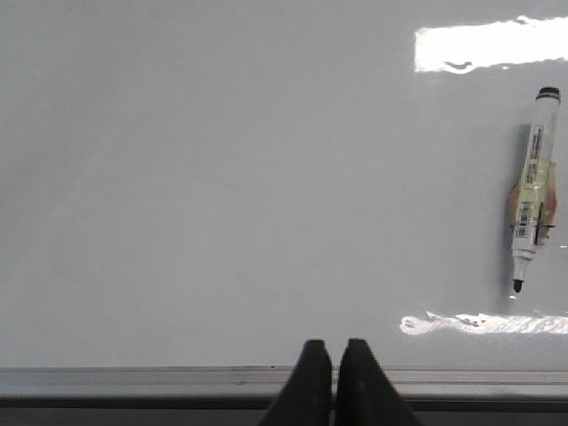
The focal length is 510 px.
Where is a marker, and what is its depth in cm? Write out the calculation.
Pixel: (534, 196)
Edges: (530, 260), (537, 95)
Size in the image = sqrt((537 - 530)**2 + (260 - 95)**2) = 165 px
Actual size ~ 10.9 cm
Distance = focal length * actual size / size in the image = 510 * 10.9 / 165 = 33.7 cm
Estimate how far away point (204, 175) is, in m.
0.367
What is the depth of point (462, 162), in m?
0.355
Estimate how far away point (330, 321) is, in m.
0.334
